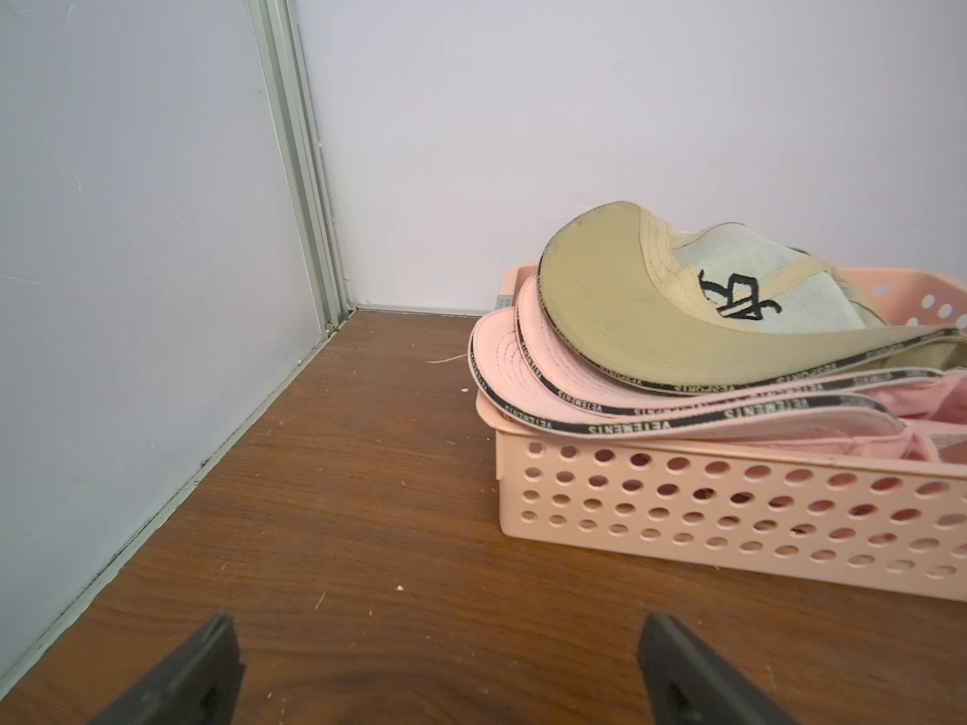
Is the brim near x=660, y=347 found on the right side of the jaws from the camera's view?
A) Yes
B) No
A) Yes
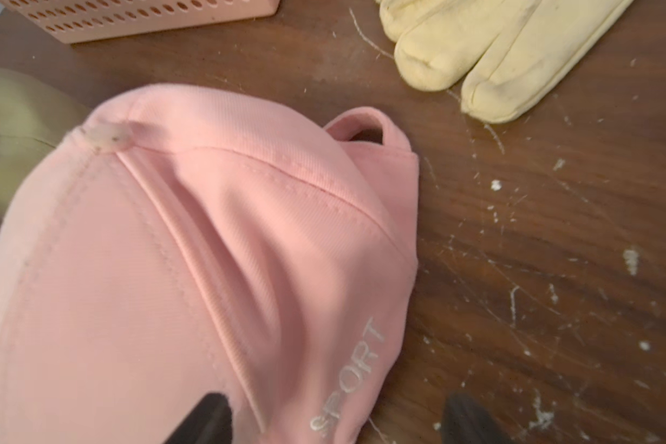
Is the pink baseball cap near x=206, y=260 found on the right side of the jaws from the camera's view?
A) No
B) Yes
A) No
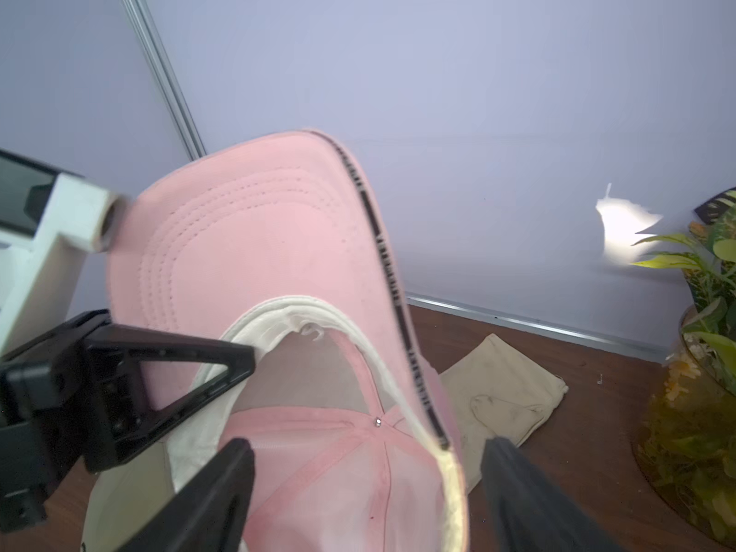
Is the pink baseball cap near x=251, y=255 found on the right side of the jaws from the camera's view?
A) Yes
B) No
B) No
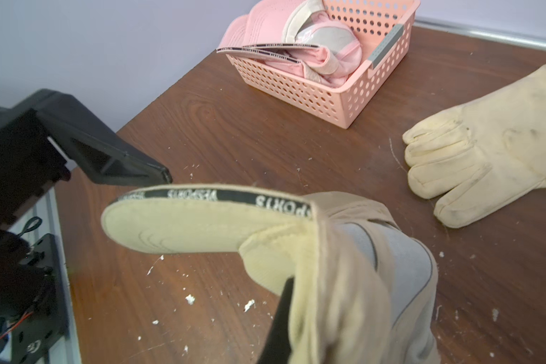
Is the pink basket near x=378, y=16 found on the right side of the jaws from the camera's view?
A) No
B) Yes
B) Yes
